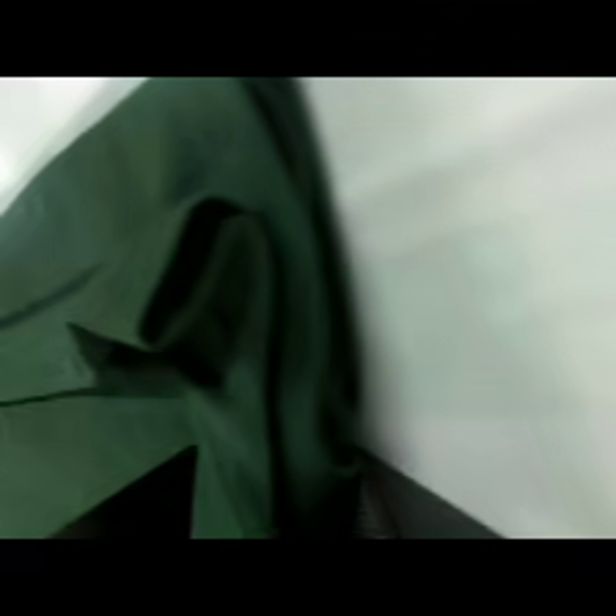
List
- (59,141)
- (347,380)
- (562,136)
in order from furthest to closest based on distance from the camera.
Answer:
1. (59,141)
2. (347,380)
3. (562,136)

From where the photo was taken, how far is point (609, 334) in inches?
4.55

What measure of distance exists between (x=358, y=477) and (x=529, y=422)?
5.6 cm

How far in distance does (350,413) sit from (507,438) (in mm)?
42

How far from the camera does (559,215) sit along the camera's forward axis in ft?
0.378

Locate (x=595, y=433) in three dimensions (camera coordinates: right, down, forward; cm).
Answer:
(6.4, 1.8, 12.3)

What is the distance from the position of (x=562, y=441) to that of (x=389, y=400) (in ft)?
0.137

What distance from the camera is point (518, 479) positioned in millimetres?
139

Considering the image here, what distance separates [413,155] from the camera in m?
0.132

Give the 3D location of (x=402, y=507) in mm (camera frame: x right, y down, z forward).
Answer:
(32, 39, 148)

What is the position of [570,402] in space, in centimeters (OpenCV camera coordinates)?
(6.0, 1.2, 12.5)

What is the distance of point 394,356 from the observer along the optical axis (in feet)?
0.498

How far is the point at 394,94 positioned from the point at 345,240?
3.4 cm

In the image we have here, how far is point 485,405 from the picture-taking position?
139mm

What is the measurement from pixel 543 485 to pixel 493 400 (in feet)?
0.068

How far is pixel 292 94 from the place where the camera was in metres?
0.148

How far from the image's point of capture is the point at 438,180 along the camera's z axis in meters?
0.130

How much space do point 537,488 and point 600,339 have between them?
0.037m

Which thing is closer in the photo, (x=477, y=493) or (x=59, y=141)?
(x=477, y=493)

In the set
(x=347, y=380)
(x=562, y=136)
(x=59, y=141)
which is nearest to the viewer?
(x=562, y=136)

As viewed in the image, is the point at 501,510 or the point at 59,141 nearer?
the point at 501,510

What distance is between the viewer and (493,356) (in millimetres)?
133
